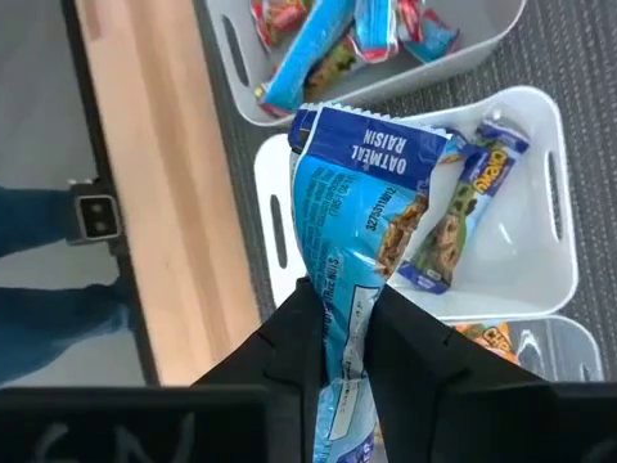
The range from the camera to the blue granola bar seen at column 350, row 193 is 0.092 metres.
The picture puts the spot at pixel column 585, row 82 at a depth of 0.301 metres.
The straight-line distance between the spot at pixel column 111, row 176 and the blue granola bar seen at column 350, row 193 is 0.416 metres.
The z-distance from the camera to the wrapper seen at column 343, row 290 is 0.090 metres.
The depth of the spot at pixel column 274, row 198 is 0.322 metres.
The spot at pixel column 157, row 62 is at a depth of 0.411 metres.
